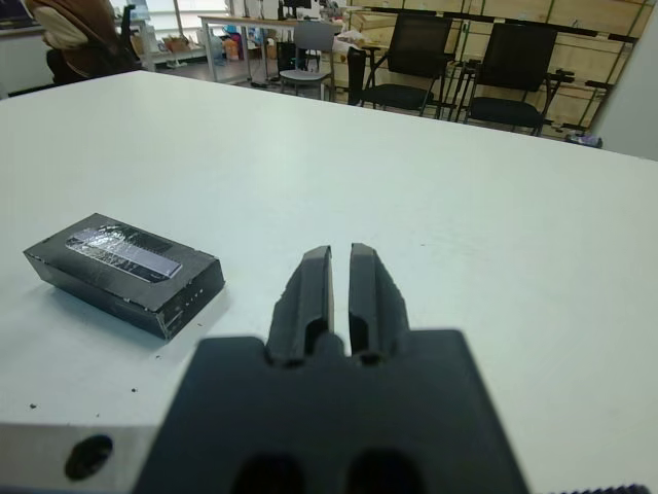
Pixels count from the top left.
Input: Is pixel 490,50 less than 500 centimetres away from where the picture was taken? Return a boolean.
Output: true
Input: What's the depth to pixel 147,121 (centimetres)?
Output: Pixel 147,121 lies at roughly 52.7 centimetres from the camera.
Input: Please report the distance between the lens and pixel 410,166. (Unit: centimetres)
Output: Looking through the camera, pixel 410,166 is about 43.1 centimetres away.
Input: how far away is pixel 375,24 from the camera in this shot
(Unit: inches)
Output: From where the picture was taken, pixel 375,24 is about 98.6 inches away.
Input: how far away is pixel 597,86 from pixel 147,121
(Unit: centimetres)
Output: The distance separating pixel 147,121 and pixel 597,86 is roughly 283.2 centimetres.
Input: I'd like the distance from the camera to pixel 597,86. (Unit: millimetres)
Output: Pixel 597,86 has a depth from the camera of 2084 millimetres.
